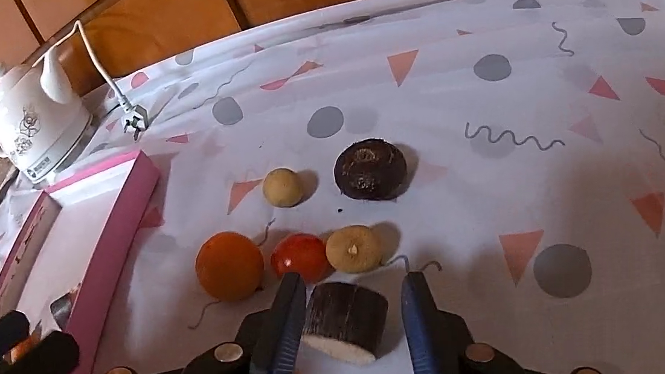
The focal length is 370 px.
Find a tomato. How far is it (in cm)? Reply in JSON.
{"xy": [301, 252], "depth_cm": 18.5}
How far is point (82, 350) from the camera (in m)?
0.17
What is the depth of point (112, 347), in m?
0.19
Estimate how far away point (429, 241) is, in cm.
19.2
